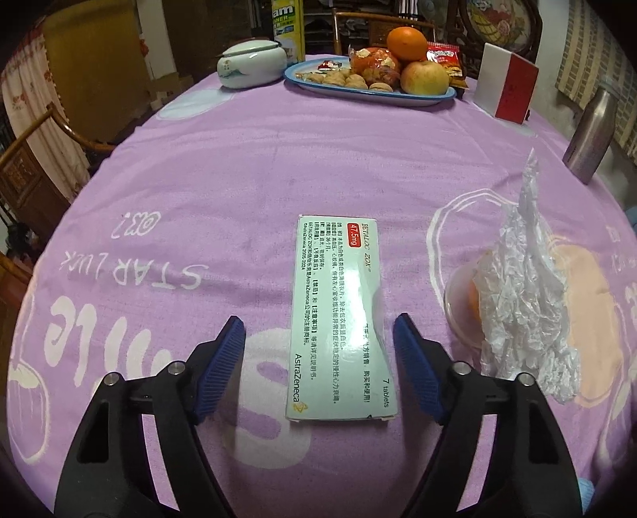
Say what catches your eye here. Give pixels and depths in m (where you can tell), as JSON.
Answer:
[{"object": "crumpled clear plastic wrapper", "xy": [522, 287]}, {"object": "flat pale green medicine box", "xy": [340, 315], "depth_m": 0.123}, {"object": "white lidded jar", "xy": [251, 66], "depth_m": 0.320}, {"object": "blue fruit tray", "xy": [370, 86], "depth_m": 0.286}]

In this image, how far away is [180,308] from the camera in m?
0.126

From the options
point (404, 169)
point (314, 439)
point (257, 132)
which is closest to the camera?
point (314, 439)

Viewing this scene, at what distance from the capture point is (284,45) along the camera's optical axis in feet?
1.192

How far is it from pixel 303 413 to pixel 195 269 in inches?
4.14

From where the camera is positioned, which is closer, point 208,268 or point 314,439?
point 314,439

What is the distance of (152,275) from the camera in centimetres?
13.8

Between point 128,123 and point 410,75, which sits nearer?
point 410,75

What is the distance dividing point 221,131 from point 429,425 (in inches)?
12.92

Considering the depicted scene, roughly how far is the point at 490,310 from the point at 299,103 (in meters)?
0.324

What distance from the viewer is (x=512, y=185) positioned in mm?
187

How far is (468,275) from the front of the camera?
133 mm

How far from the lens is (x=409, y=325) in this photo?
10.3 centimetres

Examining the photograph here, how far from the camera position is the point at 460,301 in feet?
0.406

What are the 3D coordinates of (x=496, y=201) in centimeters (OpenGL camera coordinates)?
(15.7, 4.8, -17.2)

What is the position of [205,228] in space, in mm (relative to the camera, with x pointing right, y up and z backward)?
(-81, 19, -160)

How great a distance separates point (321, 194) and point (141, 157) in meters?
0.246

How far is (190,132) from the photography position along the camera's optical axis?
25.9cm
